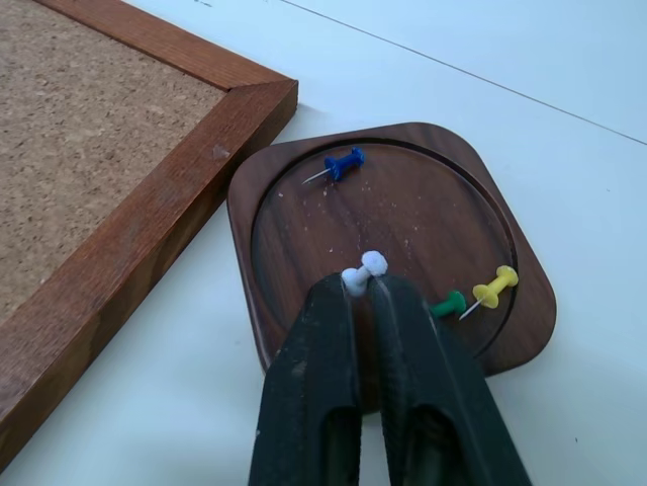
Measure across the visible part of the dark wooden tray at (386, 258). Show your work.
True size ≈ 9.1 cm
Edges: (243, 282), (524, 235)
Apparent size = √((524 − 243)² + (282 − 235)²) = 285 px
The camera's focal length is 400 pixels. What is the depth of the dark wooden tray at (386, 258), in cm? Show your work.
Distance from the camera = focal length × true size ÷ apparent size = 400 × 9.1 ÷ 285 = 12.8 cm
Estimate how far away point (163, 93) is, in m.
0.145
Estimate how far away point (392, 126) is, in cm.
14.6
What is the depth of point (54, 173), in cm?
12.4
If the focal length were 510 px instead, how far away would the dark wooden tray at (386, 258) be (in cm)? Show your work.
Distance from the camera = focal length × true size ÷ apparent size = 510 × 9.1 ÷ 285 = 16.3 cm
